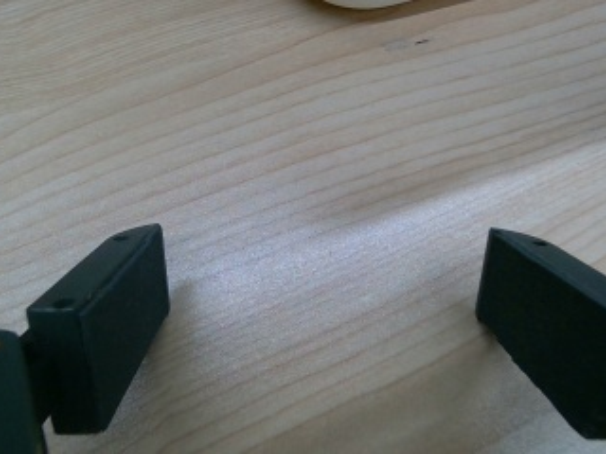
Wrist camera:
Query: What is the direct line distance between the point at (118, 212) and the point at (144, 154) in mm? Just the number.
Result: 22
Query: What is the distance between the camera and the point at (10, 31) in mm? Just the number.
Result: 150
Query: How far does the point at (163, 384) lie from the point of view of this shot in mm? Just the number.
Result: 98
